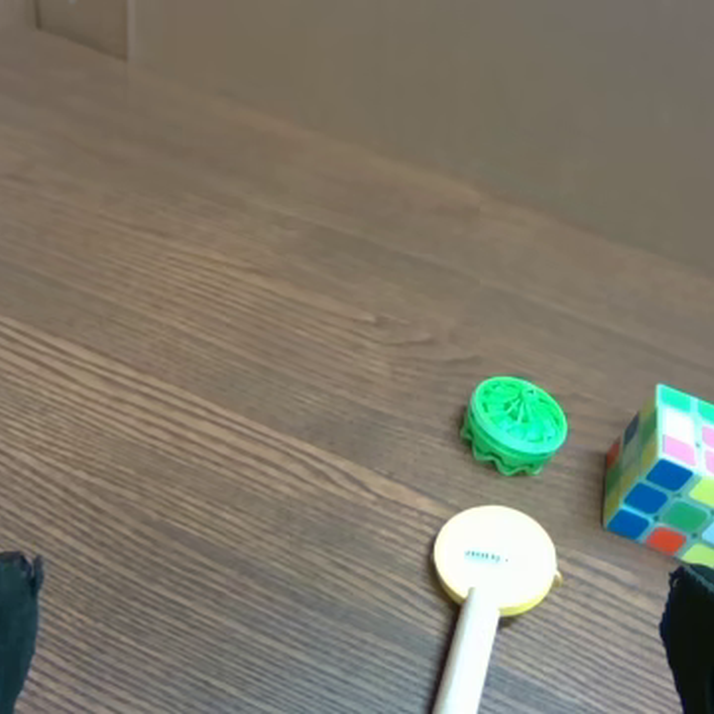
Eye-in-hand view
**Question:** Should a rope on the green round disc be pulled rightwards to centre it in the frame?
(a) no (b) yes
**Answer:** a

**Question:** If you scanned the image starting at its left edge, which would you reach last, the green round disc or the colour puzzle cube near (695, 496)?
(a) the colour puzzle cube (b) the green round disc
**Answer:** a

